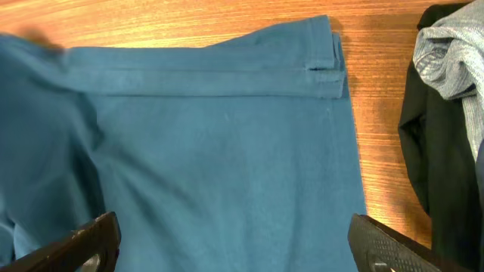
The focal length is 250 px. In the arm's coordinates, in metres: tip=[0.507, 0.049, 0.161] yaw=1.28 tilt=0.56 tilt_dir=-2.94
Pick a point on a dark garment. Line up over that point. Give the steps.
Dark garment: pixel (435, 148)
Where the gripper would land: (286, 178)
Offset right in the picture ≈ 0.121 m
Offset up in the picture ≈ 0.031 m
Picture right, in the arm's axes = (cos(yaw), sin(yaw)) = (cos(1.28), sin(1.28)) = (0.287, 0.958)
Picture up, in the arm's axes = (-sin(yaw), cos(yaw)) = (-0.958, 0.287)
Move = offset right × picture right + offset up × picture up = 0.121 × (0.287, 0.958) + 0.031 × (-0.958, 0.287) = (0.005, 0.125) m
New position = tip + move = (0.507, 0.049) + (0.005, 0.125) = (0.512, 0.174) m
Distance to move = √(0.005² + 0.125²) = 0.125 m
Lined up already (within 0.02 m)? 0.125 ≥ 0.02, so no
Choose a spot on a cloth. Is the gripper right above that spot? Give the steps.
Cloth: pixel (193, 139)
Where the gripper would land: (286, 178)
Offset right in the picture ≈ -0.108 m
Offset up in the picture ≈ 0.042 m
Picture right, in the arm's axes = (cos(yaw), sin(yaw)) = (cos(1.28), sin(1.28)) = (0.287, 0.958)
Picture up, in the arm's axes = (-sin(yaw), cos(yaw)) = (-0.958, 0.287)
Move = offset right × picture right + offset up × picture up = -0.108 × (0.287, 0.958) + 0.042 × (-0.958, 0.287) = (-0.071, -0.091) m
New position = tip + move = (0.507, 0.049) + (-0.071, -0.091) = (0.436, -0.042) m
Distance to move = √((-0.071)² + (-0.091)²) = 0.115 m
Lined up (within 0.02 m)? 0.115 ≥ 0.02, so no
